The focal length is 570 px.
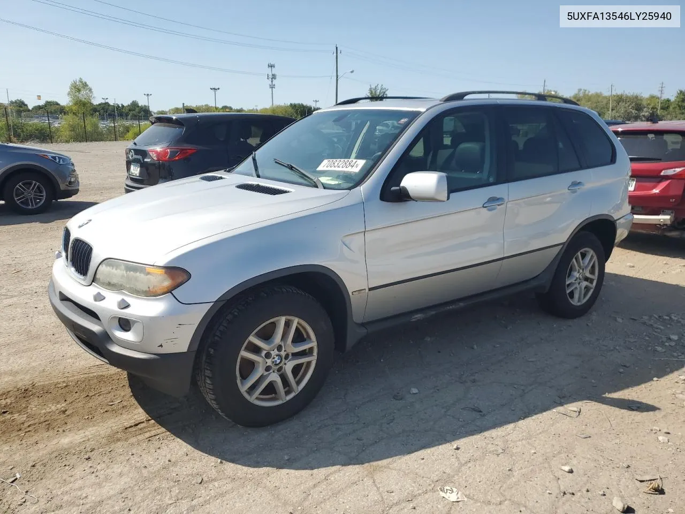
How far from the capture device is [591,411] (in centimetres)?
364

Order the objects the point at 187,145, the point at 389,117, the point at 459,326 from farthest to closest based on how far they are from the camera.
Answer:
1. the point at 187,145
2. the point at 459,326
3. the point at 389,117

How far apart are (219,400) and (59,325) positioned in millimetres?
2373

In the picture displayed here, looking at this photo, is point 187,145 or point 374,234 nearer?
point 374,234

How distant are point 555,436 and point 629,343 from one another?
186 cm

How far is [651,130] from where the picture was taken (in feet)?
25.2

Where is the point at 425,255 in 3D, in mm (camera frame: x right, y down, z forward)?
(556, -9, 3822)

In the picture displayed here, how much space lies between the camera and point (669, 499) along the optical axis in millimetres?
2826

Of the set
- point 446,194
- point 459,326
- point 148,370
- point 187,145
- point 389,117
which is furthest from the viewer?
point 187,145

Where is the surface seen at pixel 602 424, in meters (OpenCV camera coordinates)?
(1.58, 1.02, 3.49)

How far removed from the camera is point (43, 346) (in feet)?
14.3

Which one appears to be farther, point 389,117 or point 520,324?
point 520,324

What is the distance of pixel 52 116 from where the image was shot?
125 feet

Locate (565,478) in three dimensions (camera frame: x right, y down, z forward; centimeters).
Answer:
(115, 114, 295)

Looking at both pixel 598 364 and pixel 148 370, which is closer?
pixel 148 370

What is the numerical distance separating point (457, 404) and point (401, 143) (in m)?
1.74

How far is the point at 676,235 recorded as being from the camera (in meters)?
7.46

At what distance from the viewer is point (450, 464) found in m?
3.05

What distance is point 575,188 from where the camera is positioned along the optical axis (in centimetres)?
484

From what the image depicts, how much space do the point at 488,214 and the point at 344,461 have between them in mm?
2064

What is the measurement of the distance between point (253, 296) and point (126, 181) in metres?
6.16

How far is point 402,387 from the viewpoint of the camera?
391 cm

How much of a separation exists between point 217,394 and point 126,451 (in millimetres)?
594
